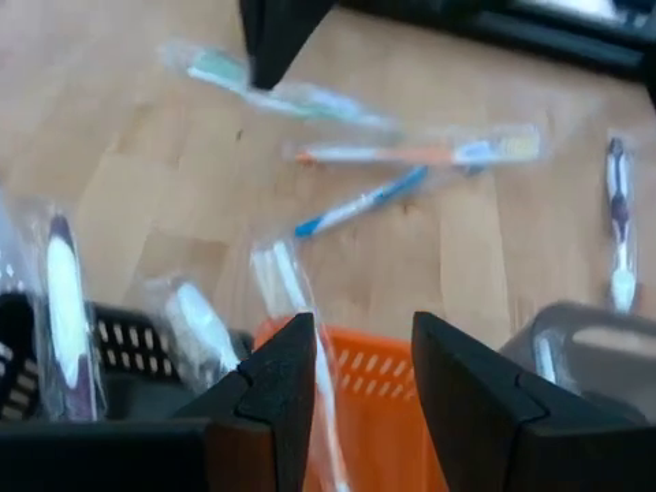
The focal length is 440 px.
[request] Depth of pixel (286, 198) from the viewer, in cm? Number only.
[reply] 29.9
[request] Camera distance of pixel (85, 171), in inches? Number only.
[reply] 11.0
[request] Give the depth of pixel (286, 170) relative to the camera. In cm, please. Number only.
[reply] 31.2
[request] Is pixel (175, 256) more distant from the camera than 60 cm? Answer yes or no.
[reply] no
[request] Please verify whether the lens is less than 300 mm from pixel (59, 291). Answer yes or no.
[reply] yes
